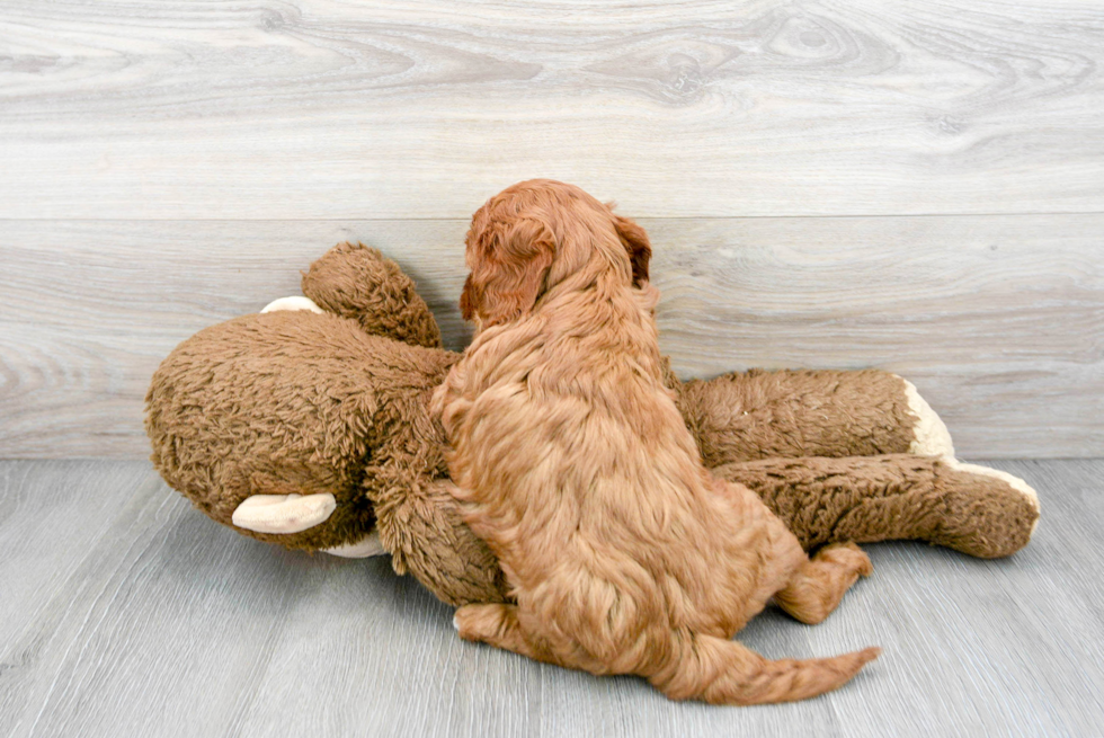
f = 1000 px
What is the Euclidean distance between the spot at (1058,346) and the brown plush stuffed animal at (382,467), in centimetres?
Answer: 50.0 centimetres
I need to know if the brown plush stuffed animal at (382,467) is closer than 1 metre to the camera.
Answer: Yep
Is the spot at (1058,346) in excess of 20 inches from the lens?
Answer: Yep
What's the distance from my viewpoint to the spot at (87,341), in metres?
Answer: 0.750 metres
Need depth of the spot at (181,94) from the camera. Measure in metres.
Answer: 0.669 metres
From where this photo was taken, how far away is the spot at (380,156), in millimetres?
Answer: 678 millimetres
